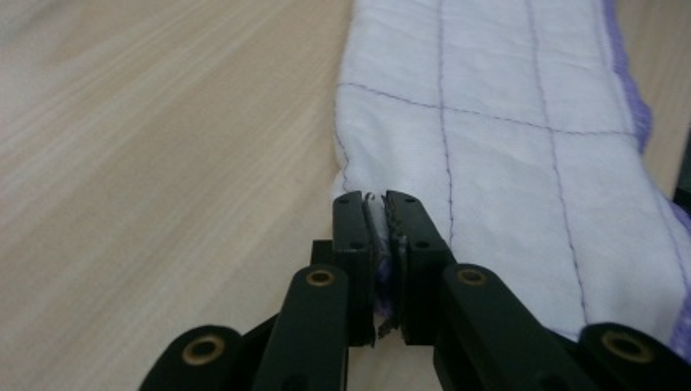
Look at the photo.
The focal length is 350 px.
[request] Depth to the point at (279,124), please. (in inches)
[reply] That's 5.4 inches.
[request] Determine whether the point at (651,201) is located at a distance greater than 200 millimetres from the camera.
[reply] No
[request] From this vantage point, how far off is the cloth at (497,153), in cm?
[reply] Depth: 12.5 centimetres.
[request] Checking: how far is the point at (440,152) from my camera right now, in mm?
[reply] Roughly 122 millimetres.
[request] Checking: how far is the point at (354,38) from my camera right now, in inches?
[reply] The point at (354,38) sits about 6.3 inches away.
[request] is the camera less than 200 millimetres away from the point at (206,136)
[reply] Yes
